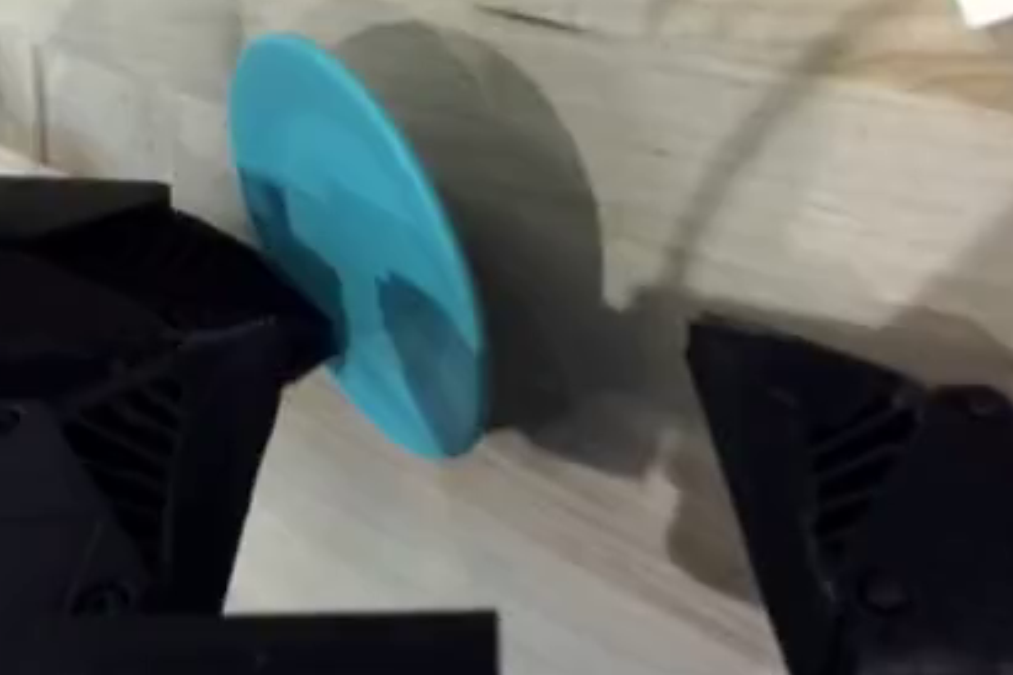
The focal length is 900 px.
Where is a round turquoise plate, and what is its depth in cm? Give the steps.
Location: (356, 235)
Opposite edges: (249, 45), (475, 440)
Size in pixels = sqrt((475 - 249)^2 + (440 - 45)^2) = 455 px
Real size ≈ 11.3 cm
Distance = focal length * real size / size in pixels = 900 * 11.3 / 455 = 22.4 cm
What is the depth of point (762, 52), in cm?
18.6
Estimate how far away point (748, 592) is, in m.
0.21
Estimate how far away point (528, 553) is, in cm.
25.2
